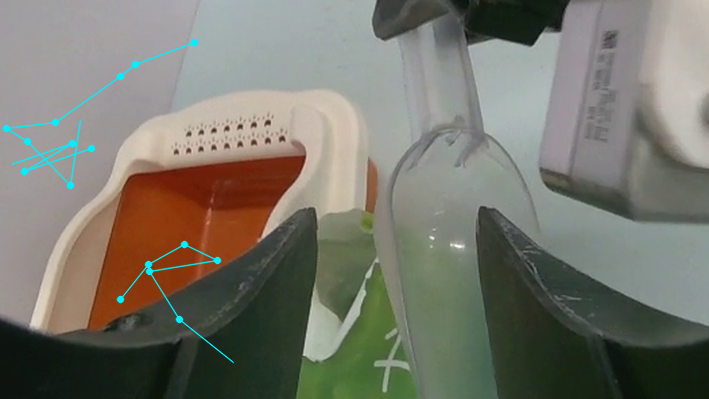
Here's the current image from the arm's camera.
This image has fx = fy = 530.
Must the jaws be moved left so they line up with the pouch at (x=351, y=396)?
Yep

